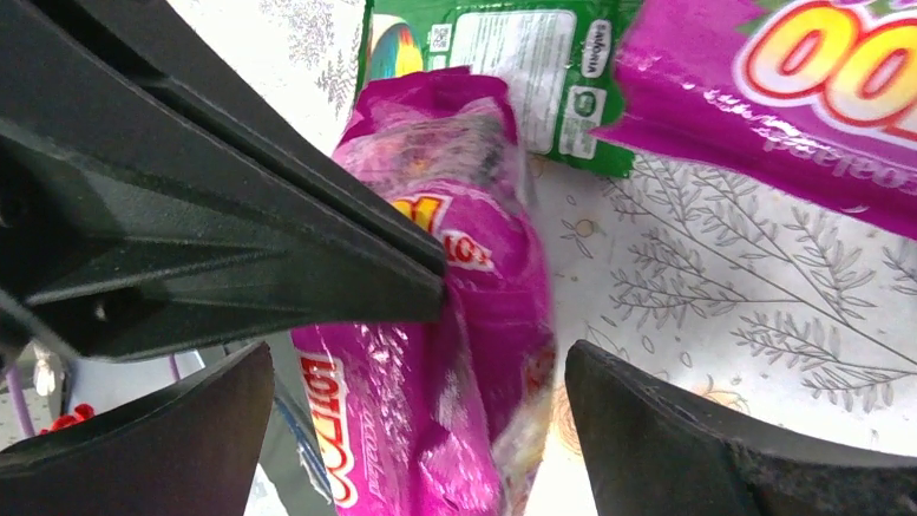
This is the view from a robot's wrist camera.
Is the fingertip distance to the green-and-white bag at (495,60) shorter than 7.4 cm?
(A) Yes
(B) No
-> (B)
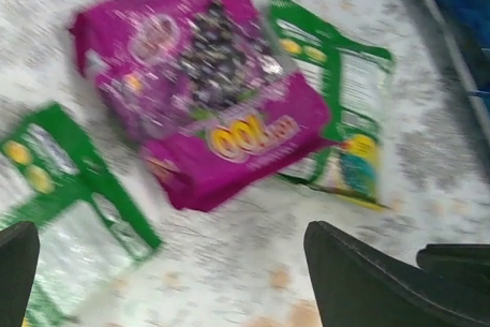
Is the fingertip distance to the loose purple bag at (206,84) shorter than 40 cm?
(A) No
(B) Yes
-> (B)
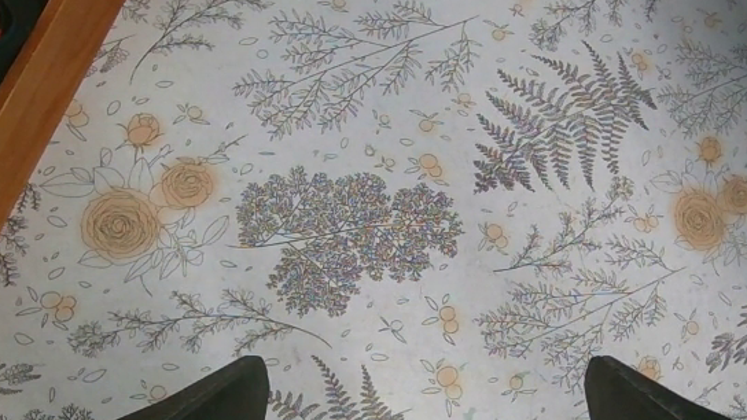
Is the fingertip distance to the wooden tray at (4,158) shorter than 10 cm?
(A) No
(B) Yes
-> (A)
